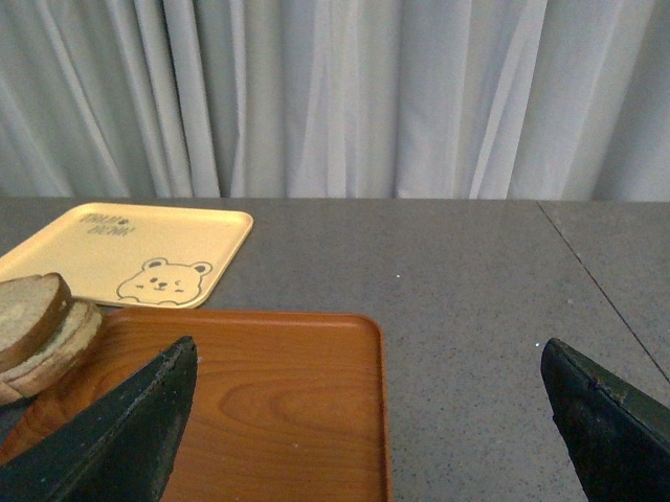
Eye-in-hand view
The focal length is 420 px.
- How much left-right adjustment before the fingers are lined up with the bread at (x=57, y=356)?
- Left 0.230 metres
- How far are the gripper fingertips from the wooden tray at (x=287, y=426)?
- 0.275 metres
- How far must the jaws travel forward to reach the level of the bread at (x=57, y=356)?
- 0.168 metres
